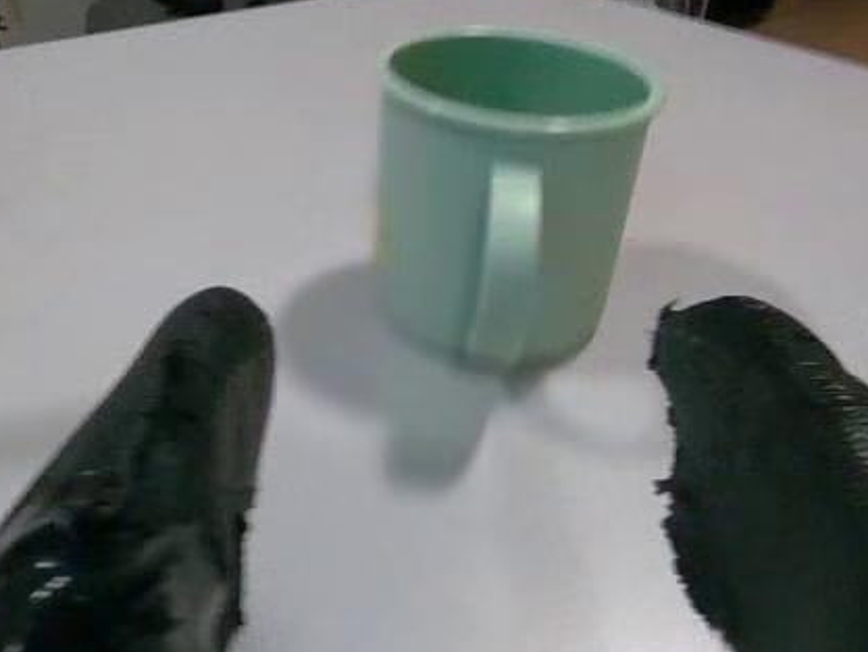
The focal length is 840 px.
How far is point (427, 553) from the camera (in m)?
0.186
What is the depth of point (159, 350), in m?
0.081
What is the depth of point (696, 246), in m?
0.303
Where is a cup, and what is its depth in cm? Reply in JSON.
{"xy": [515, 130], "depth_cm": 20.3}
